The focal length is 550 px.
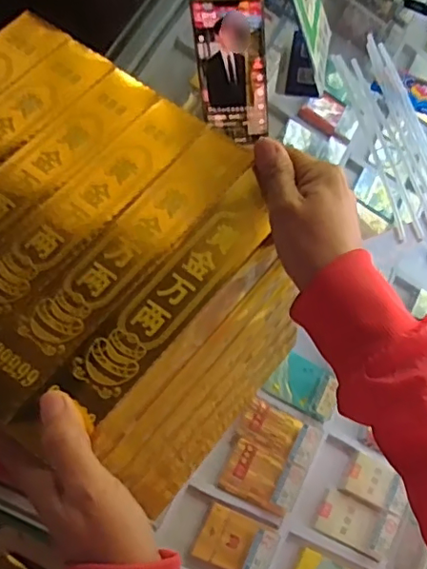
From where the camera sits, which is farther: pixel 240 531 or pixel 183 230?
pixel 240 531

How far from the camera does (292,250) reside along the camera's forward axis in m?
0.339

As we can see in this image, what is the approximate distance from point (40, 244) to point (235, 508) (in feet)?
1.352

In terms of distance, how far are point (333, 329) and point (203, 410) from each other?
0.169 metres

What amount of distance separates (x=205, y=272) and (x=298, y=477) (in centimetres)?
40.2

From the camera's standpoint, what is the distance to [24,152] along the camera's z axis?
15.78 inches

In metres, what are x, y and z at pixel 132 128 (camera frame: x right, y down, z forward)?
(-0.051, -0.100, 0.404)

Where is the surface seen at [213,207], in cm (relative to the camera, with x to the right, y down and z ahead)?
(0.1, -4.7, 37.3)

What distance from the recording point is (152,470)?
428 mm

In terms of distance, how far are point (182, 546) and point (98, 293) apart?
0.400 m

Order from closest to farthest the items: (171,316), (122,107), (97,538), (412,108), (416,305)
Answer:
(97,538)
(171,316)
(122,107)
(412,108)
(416,305)

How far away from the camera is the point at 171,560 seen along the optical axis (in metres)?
0.296

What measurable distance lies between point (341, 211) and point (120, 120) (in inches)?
6.56

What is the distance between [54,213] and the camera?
376mm

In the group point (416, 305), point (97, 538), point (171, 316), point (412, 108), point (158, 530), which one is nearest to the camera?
point (97, 538)

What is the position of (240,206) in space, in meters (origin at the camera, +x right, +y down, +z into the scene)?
(0.019, -0.048, 0.370)

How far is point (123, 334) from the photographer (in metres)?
0.334

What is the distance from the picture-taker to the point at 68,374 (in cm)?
32.4

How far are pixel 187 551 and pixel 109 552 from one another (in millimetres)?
382

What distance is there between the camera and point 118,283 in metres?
0.351

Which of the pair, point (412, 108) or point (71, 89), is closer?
point (71, 89)

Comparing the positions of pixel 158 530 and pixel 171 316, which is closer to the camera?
pixel 171 316

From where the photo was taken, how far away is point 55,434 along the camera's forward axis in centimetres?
29.7
